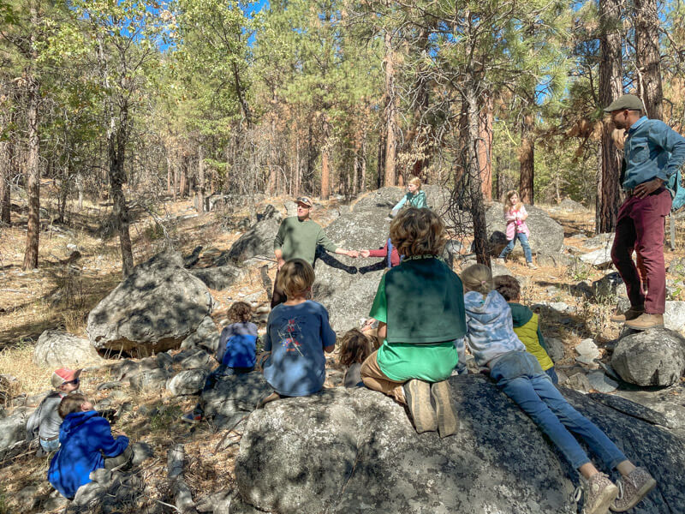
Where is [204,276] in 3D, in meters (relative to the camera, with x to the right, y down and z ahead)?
(-3.24, 0.45, 9.75)

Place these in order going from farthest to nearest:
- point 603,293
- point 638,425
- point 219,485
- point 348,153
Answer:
point 348,153 > point 603,293 > point 219,485 > point 638,425

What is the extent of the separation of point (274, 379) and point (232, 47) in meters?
13.8

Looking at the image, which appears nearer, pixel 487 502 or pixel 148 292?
pixel 487 502

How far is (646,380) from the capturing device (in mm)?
4184

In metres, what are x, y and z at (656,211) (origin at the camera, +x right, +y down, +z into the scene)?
(2.89, -0.42, 3.83)

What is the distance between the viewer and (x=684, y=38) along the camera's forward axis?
959 centimetres

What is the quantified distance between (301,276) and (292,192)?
1498 inches

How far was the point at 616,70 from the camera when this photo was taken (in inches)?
349

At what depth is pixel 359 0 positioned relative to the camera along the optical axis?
6230 millimetres

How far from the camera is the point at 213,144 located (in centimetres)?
2477

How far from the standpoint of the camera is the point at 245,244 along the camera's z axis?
38.5 feet

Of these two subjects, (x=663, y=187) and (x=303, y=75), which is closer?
(x=663, y=187)

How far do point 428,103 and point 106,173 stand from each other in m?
6.74

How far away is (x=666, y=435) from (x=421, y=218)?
2.31 metres

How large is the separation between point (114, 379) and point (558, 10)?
27.2 ft

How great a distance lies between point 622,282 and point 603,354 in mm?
1957

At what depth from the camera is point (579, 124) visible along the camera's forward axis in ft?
35.8

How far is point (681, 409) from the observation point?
12.4 feet

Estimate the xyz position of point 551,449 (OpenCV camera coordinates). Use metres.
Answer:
(1.24, 1.14, 2.47)

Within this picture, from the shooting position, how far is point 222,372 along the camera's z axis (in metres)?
5.20

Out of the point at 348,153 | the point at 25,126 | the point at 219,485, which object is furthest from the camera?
the point at 348,153

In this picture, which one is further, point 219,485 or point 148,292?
point 148,292
